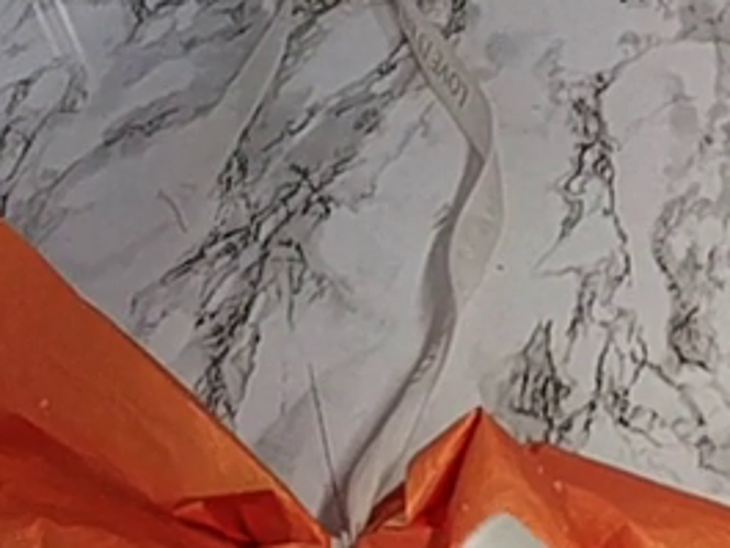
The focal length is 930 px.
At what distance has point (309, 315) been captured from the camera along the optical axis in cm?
35.3

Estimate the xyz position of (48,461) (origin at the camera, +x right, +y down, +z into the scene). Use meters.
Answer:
(-0.104, 0.060, 0.288)

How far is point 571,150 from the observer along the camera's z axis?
38.3 cm

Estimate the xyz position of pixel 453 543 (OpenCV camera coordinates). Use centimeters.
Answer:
(2.1, 6.6, 22.1)

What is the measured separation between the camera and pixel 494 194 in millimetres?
374

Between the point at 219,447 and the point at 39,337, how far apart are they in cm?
6.8

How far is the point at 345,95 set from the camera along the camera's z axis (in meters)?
0.432

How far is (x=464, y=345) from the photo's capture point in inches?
12.99

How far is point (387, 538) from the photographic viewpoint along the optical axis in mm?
240

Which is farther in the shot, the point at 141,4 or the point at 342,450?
the point at 141,4

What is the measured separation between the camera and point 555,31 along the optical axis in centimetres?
43.7

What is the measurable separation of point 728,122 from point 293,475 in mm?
235

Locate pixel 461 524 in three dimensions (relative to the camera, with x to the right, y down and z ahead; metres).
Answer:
(0.023, 0.062, 0.224)

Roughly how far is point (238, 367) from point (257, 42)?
20.3 cm

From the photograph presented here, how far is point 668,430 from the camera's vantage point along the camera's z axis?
291 millimetres

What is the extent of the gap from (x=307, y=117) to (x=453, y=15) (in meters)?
0.097

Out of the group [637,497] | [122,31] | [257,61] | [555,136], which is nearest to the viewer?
[637,497]

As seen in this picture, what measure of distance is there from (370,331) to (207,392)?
6.4 cm

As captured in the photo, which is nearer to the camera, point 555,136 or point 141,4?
point 555,136

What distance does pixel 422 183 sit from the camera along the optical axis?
0.386m

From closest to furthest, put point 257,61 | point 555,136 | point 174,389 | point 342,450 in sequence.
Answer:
point 174,389 < point 342,450 < point 555,136 < point 257,61

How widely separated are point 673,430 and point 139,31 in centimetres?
36.7
